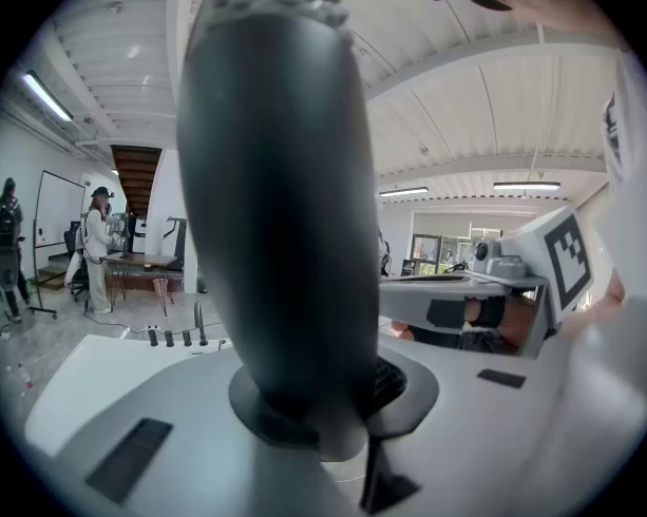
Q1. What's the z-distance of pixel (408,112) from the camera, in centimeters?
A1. 131.8

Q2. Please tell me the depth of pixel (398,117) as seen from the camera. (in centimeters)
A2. 145.4

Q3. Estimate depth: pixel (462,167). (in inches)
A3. 72.1

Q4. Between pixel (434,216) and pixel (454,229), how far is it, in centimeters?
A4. 70.2

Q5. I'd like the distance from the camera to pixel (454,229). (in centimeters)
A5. 361.8

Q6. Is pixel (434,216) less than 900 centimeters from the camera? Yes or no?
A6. Yes

